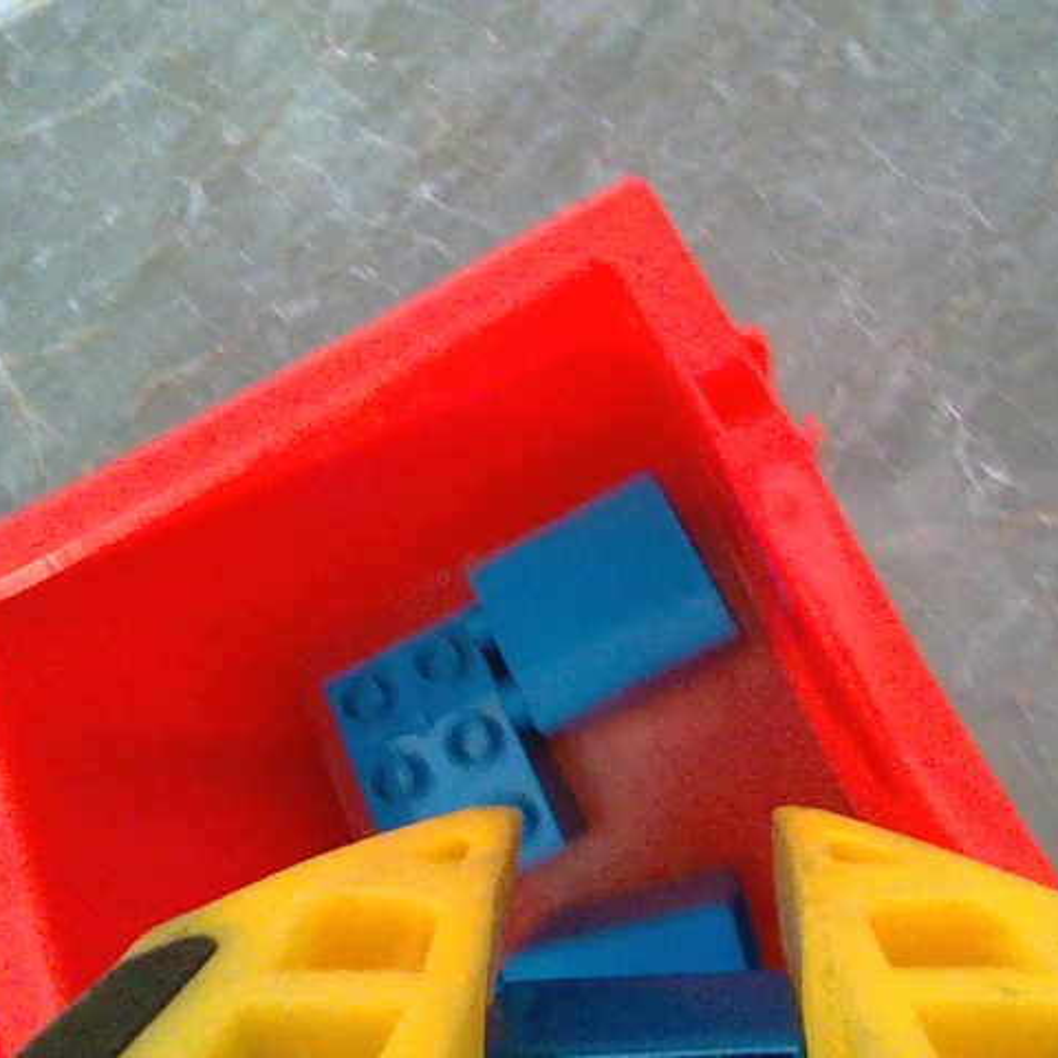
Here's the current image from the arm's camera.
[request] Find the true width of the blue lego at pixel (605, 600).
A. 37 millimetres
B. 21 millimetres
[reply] A
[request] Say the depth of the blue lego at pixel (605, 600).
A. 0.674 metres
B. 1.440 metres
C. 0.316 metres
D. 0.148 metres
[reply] D
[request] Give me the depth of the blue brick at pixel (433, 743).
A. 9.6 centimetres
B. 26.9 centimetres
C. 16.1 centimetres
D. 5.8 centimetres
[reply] C
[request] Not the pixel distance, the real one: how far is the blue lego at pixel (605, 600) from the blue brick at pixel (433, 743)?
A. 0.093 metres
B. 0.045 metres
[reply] B
